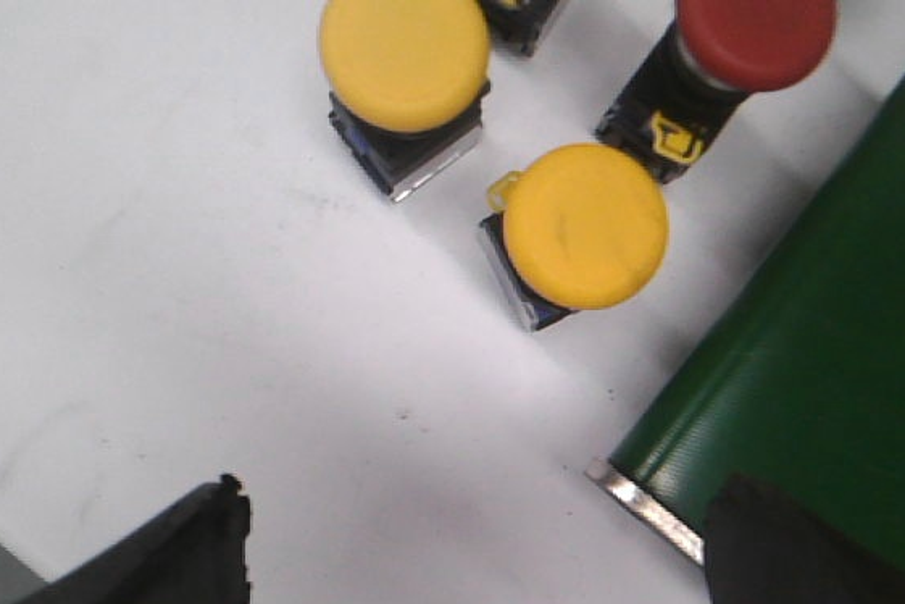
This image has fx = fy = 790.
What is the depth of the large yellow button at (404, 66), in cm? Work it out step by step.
Physical size ~ 3.6 cm
Edge pixels: (323, 66), (486, 66)
Size in the image = 486 - 323 = 163 px
Depth = focal length * physical size / size in the image = 790 * 3.6 / 163 = 17.4 cm
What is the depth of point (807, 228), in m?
0.194
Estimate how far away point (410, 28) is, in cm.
17.6
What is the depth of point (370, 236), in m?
0.249
